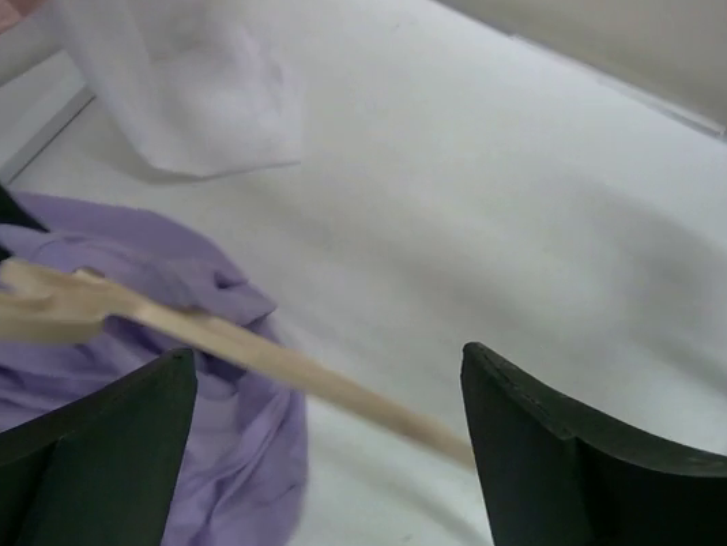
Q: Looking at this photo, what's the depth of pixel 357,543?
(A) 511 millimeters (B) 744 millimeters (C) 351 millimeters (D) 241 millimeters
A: C
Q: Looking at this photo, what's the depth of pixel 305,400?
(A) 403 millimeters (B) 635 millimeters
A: A
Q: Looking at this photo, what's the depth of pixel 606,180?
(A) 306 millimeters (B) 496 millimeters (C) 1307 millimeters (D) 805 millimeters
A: B
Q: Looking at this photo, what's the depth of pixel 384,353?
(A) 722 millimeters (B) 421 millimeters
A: B
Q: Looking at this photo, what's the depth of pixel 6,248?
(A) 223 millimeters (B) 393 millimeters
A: A
